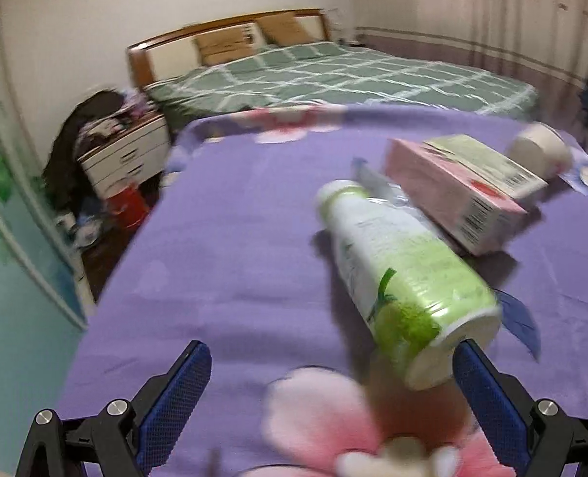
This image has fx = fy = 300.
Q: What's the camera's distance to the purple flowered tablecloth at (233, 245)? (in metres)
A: Maybe 0.235 m.
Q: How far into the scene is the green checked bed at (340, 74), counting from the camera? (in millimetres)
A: 1478 mm from the camera.
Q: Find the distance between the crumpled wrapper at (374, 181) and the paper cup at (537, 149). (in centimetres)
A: It's about 19.4 cm.
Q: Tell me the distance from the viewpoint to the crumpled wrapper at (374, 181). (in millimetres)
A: Its depth is about 223 mm.
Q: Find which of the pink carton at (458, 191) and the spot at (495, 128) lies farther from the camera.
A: The spot at (495, 128) is further away.
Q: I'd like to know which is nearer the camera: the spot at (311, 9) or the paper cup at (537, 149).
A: It's the paper cup at (537, 149).
